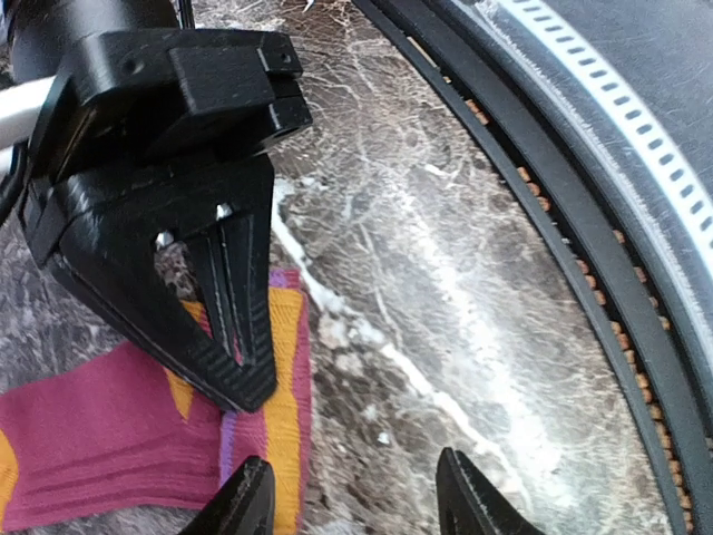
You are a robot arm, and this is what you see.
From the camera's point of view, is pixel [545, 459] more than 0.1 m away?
Yes.
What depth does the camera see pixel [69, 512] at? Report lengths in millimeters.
115 mm.
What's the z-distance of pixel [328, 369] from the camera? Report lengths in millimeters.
142 mm.
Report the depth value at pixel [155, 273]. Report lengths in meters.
0.084 m.
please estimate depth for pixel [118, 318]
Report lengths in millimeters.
96 mm.
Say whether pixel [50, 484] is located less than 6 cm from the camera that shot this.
No.
